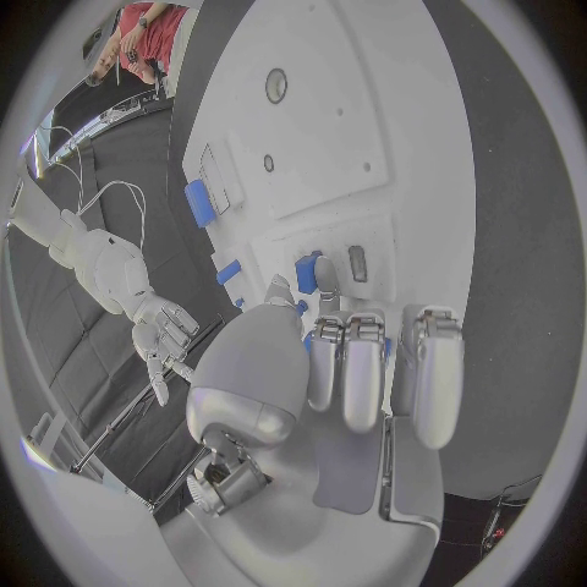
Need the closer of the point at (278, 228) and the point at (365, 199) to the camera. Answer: The point at (365, 199).
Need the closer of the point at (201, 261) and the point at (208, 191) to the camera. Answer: The point at (208, 191).
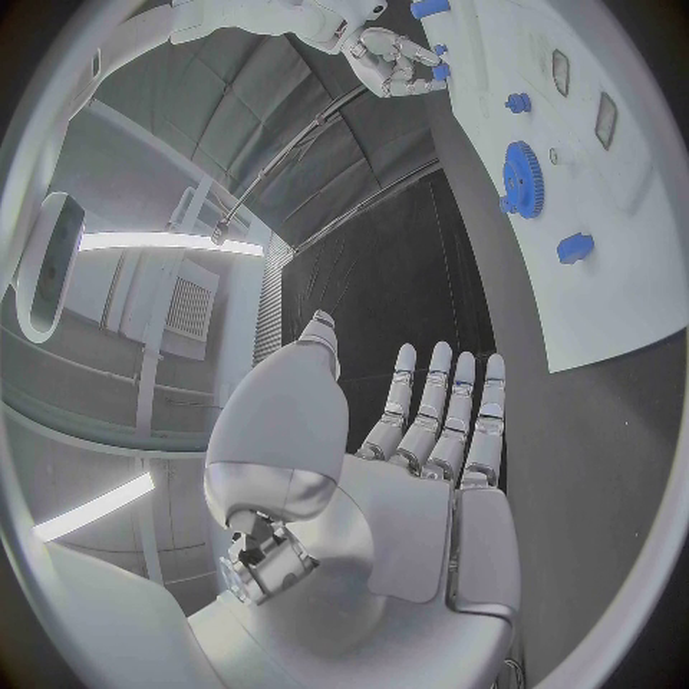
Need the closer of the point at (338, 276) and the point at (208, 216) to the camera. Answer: The point at (338, 276).
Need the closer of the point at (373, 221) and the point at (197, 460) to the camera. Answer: The point at (373, 221).
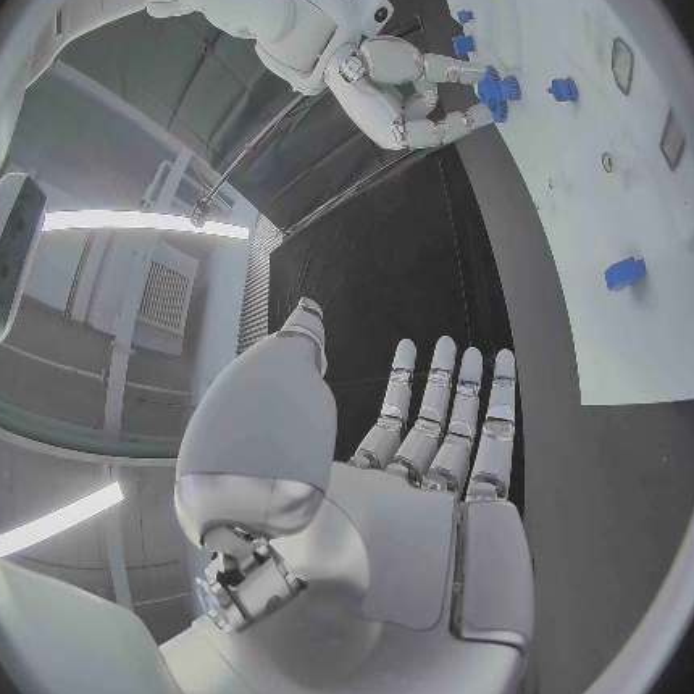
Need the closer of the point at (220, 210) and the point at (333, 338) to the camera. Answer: The point at (333, 338).
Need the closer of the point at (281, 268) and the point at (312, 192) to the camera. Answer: The point at (312, 192).
